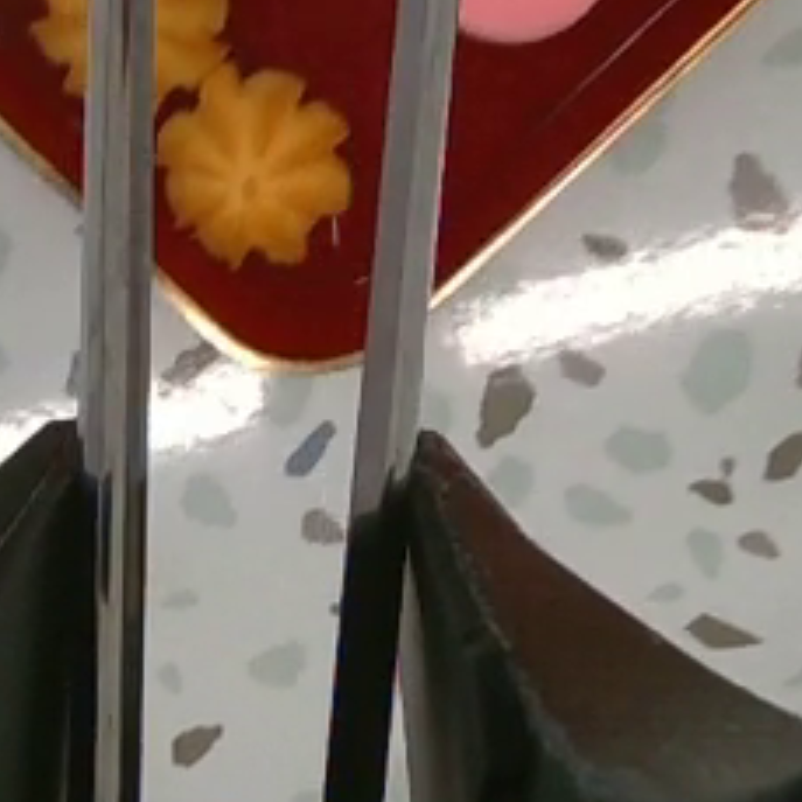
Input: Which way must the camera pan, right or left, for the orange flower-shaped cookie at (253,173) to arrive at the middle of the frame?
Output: left
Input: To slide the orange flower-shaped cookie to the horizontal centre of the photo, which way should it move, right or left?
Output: right
